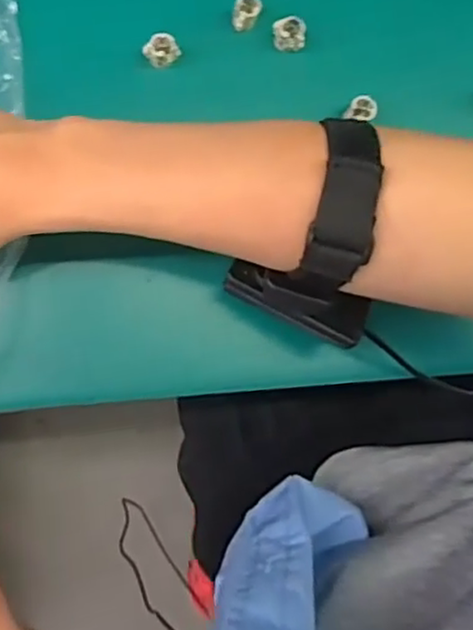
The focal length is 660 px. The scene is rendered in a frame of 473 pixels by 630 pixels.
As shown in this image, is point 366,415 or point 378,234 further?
point 366,415

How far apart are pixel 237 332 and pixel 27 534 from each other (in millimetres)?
770

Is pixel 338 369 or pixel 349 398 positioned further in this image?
pixel 349 398

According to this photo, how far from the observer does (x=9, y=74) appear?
35.7 centimetres

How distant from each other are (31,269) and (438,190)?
0.734 ft

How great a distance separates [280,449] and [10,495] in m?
0.639

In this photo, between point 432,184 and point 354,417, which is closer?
point 432,184

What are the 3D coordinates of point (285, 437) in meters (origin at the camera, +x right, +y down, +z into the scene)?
(0.035, 0.086, 0.549)

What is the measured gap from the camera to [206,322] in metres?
0.413

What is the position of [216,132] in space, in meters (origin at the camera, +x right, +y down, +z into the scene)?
(-0.009, -0.080, 0.277)

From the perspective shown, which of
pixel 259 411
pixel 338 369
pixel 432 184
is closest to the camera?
pixel 432 184

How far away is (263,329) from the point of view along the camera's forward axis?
408 mm

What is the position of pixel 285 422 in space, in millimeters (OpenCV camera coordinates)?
(35, 75, 547)

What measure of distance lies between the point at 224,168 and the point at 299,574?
0.197 m

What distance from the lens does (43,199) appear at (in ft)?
0.934

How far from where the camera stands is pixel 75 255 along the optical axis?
36.9 cm

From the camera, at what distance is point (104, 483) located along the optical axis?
1078 mm

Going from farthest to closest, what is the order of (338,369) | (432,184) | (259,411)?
(259,411) → (338,369) → (432,184)

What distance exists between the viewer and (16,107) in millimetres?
362

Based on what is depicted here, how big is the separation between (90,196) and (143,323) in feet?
0.467

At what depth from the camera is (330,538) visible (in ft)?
1.488

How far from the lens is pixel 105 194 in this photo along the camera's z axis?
0.281m

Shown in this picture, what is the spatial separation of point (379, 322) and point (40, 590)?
83.8 cm
